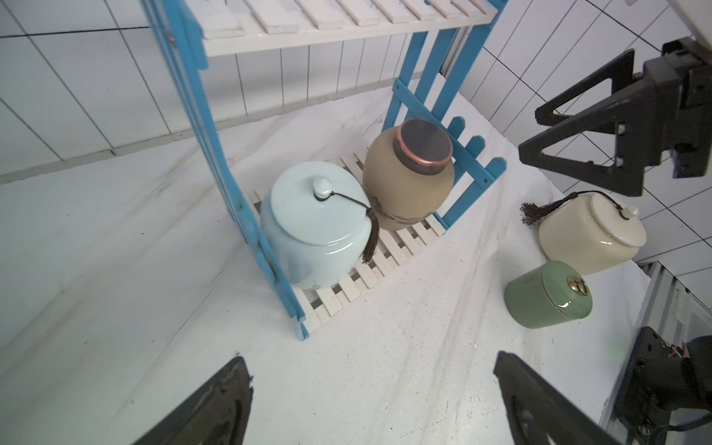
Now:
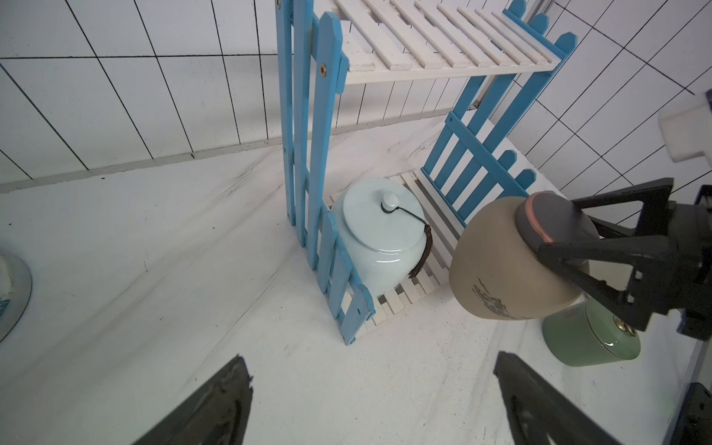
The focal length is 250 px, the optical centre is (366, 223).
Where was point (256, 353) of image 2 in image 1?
[201, 364]
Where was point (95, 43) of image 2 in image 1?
out of view
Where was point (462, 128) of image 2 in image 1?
[410, 96]
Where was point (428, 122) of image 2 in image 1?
[386, 92]
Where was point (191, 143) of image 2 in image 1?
[108, 138]
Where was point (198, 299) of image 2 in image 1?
[129, 315]
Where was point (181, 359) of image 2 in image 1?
[112, 383]
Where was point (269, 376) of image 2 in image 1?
hidden
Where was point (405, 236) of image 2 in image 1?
[344, 224]
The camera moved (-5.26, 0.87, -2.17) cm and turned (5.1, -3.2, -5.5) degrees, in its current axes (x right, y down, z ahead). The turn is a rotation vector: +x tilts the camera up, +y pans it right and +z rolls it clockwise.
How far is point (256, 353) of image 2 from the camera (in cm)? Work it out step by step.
Match in image 1: (201, 364)
Lens distortion: small, but non-square pixels can throw off triangulation
Depth ≈ 29.4 cm
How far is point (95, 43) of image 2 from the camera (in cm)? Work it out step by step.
Match in image 1: out of view, so can't triangulate
Depth ≈ 28.3 cm
